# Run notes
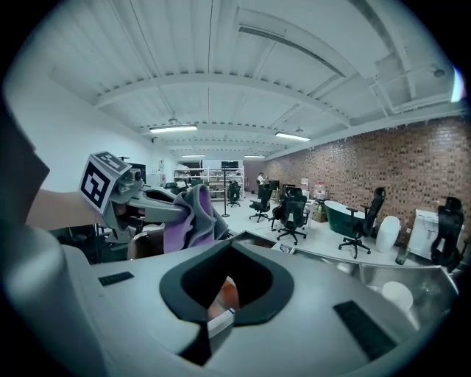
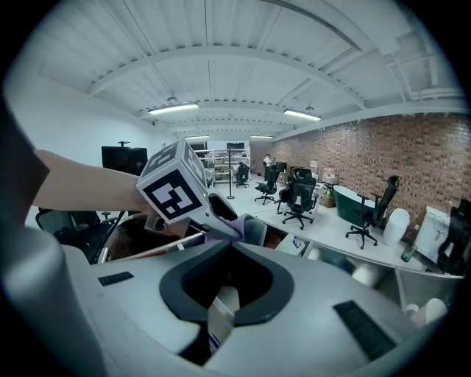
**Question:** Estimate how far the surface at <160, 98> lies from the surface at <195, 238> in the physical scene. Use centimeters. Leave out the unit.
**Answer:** 329

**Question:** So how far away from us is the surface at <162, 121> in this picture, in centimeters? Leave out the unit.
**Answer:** 346

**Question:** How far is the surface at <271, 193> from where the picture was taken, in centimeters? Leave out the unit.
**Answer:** 299

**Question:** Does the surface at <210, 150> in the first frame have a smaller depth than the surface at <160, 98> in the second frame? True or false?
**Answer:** False

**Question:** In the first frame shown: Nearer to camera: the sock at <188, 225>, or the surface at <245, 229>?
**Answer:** sock at <188, 225>

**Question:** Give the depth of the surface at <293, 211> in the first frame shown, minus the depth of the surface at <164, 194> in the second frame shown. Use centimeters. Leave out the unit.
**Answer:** 183

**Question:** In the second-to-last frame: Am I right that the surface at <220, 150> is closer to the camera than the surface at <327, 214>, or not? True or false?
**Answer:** False

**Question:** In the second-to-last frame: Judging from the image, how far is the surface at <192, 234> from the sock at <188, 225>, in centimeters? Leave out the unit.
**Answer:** 2

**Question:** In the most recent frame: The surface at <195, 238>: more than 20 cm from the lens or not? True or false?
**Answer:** True

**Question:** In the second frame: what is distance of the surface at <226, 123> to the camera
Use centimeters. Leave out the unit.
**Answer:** 389

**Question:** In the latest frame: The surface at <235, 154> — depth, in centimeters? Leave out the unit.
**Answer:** 463

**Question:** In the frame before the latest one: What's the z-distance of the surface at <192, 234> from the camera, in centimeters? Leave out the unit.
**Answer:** 17

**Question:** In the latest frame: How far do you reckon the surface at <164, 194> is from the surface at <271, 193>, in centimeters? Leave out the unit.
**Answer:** 311

